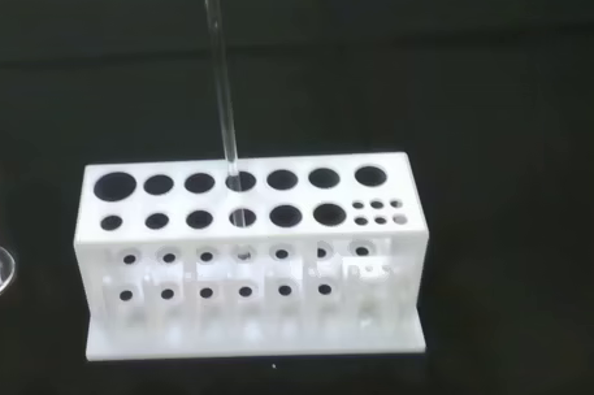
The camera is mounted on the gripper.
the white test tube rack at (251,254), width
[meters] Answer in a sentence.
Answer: The span of the white test tube rack at (251,254) from edge to edge is 0.133m.
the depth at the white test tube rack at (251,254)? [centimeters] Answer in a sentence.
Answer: The white test tube rack at (251,254) has a depth from the camera of 52.9cm.
